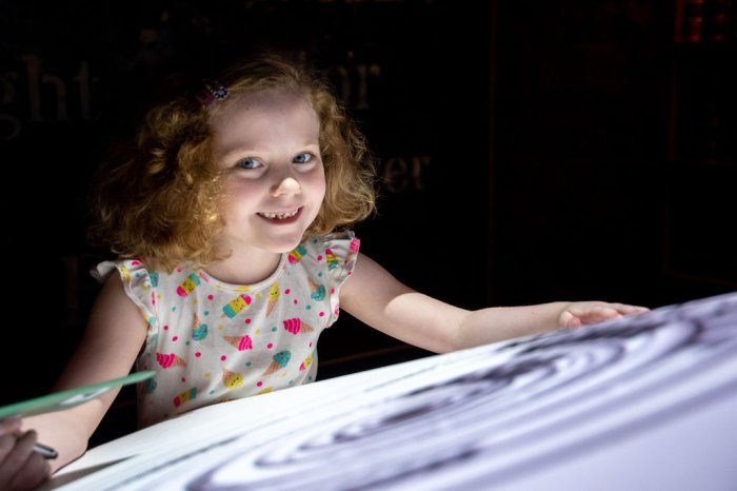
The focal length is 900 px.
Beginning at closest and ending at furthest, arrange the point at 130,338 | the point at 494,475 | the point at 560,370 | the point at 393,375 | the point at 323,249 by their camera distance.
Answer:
1. the point at 494,475
2. the point at 560,370
3. the point at 393,375
4. the point at 130,338
5. the point at 323,249

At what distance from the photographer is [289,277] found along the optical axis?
146 centimetres

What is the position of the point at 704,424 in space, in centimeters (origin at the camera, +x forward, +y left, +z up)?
(53, -20, -11)

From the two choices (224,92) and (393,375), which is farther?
(224,92)

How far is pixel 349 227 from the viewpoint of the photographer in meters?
1.64

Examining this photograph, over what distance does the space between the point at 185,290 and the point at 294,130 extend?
0.31 metres

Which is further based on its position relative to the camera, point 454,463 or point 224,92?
point 224,92

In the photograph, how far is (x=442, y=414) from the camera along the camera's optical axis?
0.64m

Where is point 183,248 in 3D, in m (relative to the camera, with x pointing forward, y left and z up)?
(1.30, 0.27, 0.00)

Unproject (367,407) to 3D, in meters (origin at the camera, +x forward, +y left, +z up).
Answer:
(0.71, 0.00, -0.13)

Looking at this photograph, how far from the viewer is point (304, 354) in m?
1.44

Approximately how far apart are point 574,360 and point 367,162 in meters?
1.11

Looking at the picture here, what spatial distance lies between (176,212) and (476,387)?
74 centimetres

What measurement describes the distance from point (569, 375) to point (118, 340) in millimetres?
737

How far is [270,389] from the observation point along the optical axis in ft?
4.57

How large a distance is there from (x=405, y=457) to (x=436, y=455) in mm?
21

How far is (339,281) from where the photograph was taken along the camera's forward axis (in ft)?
4.89

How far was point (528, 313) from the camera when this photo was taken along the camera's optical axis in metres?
1.25

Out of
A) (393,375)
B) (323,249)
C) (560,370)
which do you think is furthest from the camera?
(323,249)

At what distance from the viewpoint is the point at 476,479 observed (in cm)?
49

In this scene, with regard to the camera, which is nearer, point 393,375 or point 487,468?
point 487,468

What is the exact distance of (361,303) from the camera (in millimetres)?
1504

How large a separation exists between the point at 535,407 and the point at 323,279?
2.99 feet
